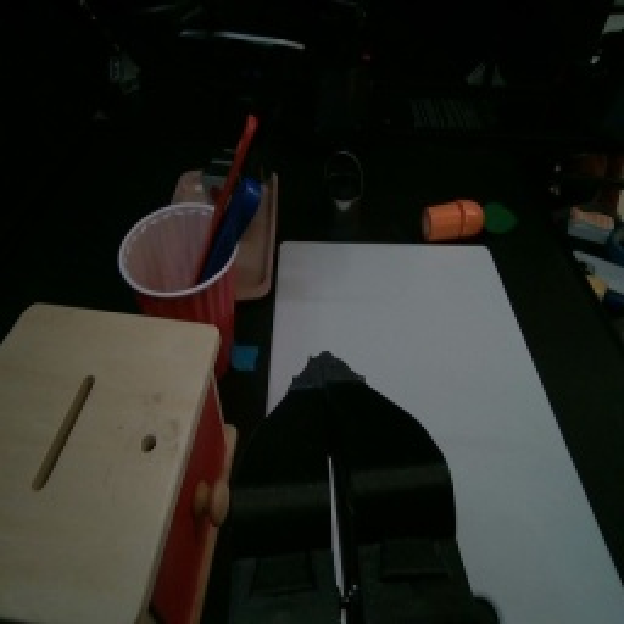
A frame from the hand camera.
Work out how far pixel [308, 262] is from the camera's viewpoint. Approx. 46.2 centimetres.
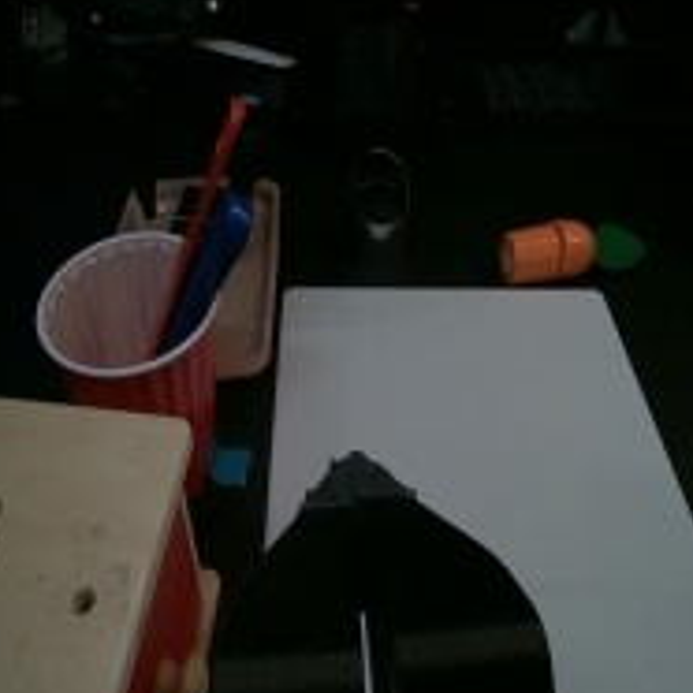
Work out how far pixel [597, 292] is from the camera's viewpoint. Approx. 49.5 centimetres.
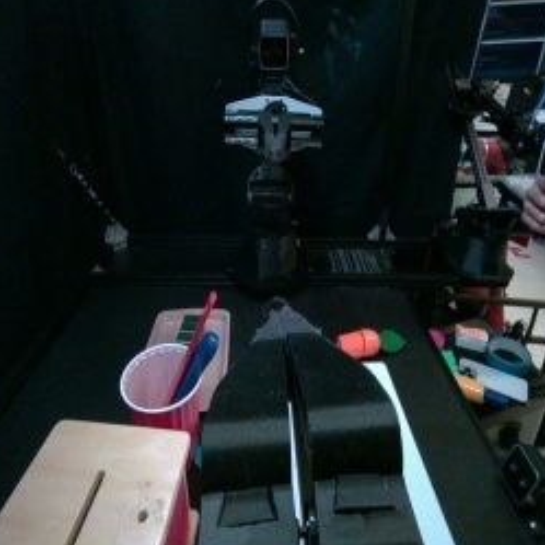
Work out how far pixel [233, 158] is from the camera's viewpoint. Approx. 89.1 centimetres.
